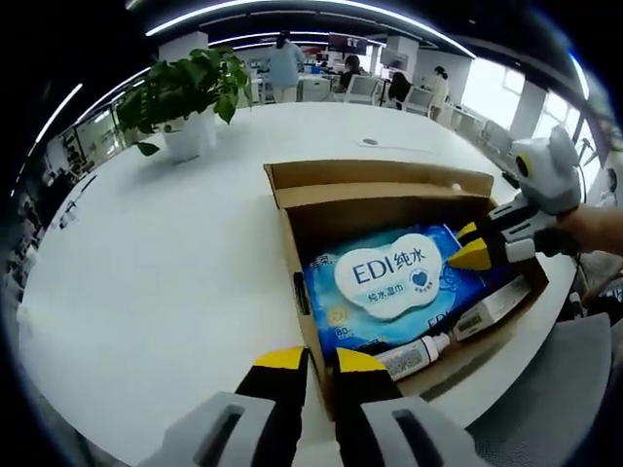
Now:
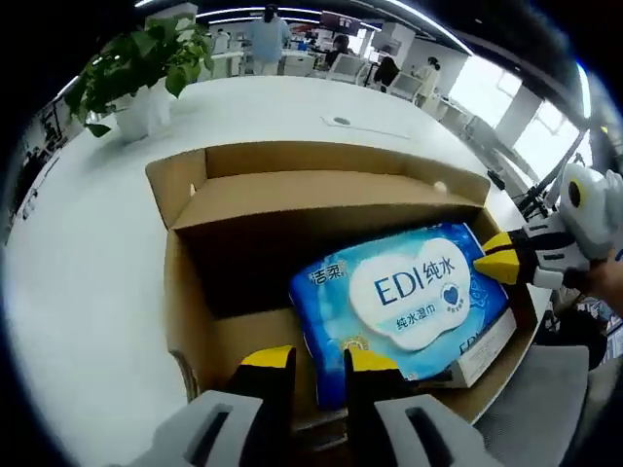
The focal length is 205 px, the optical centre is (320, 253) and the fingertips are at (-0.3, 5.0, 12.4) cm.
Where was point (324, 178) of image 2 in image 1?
[358, 187]
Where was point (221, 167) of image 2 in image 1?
[283, 181]
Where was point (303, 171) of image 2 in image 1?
[343, 183]
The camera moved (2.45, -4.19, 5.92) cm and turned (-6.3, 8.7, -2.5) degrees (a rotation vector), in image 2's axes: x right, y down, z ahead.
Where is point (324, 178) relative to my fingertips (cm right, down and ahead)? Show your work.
In image 1: (358, 187)
Lens distortion: too large to triangulate
Depth by eye ~ 20.0 cm
Right of the camera ~ 0.4 cm
Down from the camera ~ -7.7 cm
Offset = (right, down, depth) - fingertips = (0.4, -7.7, 20.0) - (-0.3, 5.0, 12.4) = (0.7, -12.7, 7.6) cm
Between the fingers? no
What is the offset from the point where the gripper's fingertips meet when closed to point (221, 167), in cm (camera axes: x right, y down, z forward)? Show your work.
In image 1: (283, 181)
Lens distortion: too large to triangulate
Depth by eye ~ 20.2 cm
Right of the camera ~ -11.5 cm
Down from the camera ~ -9.9 cm
Offset = (right, down, depth) - fingertips = (-11.5, -9.9, 20.2) - (-0.3, 5.0, 12.4) = (-11.2, -14.9, 7.8) cm
Between the fingers? no
